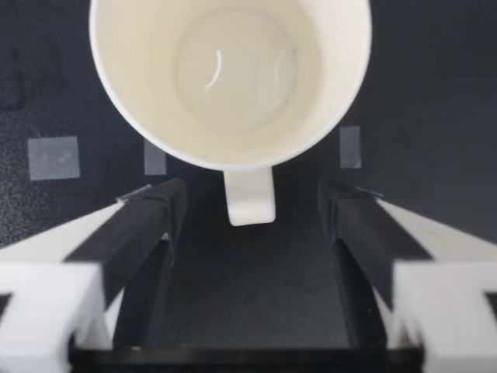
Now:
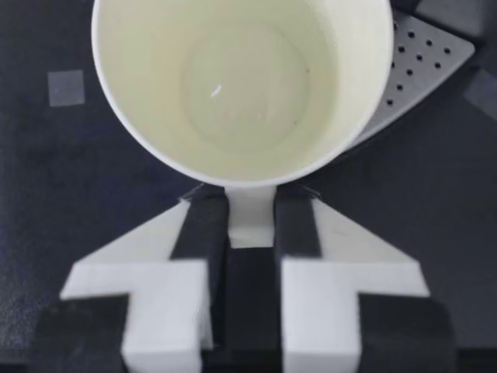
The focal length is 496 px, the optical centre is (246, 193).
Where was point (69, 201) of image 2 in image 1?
out of view
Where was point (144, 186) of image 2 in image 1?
out of view
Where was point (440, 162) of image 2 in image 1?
out of view
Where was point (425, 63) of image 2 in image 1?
out of view
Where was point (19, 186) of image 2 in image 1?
out of view
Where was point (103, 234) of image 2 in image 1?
out of view
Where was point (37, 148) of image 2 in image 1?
out of view
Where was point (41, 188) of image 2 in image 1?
out of view
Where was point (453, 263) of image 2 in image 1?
out of view
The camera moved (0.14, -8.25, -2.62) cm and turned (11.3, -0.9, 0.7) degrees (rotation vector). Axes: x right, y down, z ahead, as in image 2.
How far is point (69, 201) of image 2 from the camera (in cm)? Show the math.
In image 1: out of view, so can't triangulate
Depth by eye ≈ 26.0 cm
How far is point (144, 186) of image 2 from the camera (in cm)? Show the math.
In image 1: out of view, so can't triangulate
Depth by eye ≈ 26.1 cm
